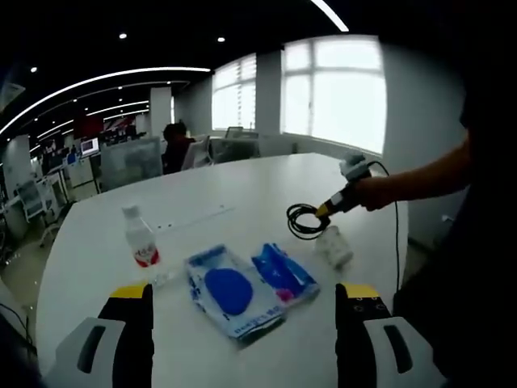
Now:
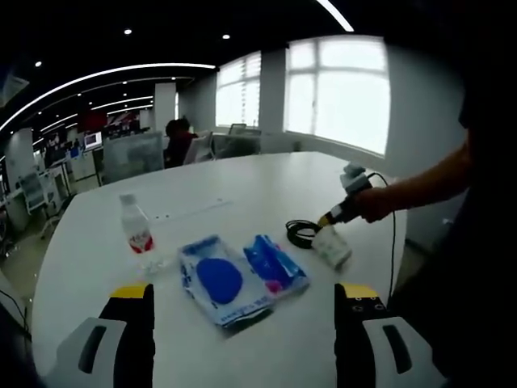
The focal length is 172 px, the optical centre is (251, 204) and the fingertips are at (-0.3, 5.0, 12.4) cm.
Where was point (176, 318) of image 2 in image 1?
[187, 332]
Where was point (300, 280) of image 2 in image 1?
[310, 288]
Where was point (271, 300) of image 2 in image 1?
[282, 309]
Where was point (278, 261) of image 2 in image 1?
[288, 270]
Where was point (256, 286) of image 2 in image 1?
[267, 295]
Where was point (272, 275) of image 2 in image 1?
[282, 283]
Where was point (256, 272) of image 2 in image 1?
[266, 281]
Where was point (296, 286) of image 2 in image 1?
[307, 293]
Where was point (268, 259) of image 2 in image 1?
[277, 267]
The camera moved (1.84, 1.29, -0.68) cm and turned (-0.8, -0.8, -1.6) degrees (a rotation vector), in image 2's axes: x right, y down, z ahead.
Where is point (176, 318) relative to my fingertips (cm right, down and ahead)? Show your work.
Match in image 1: (187, 332)
Lens distortion: too large to triangulate
Depth by eye ≈ 22.2 cm
Right of the camera ≈ -12.6 cm
Down from the camera ≈ 19.4 cm
Offset = (right, down, depth) - fingertips = (-12.6, 19.4, 22.2) - (-0.3, 5.0, 12.4) = (-12.3, 14.4, 9.8) cm
Between the fingers? no
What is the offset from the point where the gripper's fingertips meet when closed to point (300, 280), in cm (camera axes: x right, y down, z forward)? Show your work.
Match in image 1: (310, 288)
Lens distortion: too large to triangulate
Depth by eye ≈ 28.4 cm
Right of the camera ≈ 9.0 cm
Down from the camera ≈ 14.1 cm
Offset = (right, down, depth) - fingertips = (9.0, 14.1, 28.4) - (-0.3, 5.0, 12.4) = (9.3, 9.1, 16.0) cm
Between the fingers? no
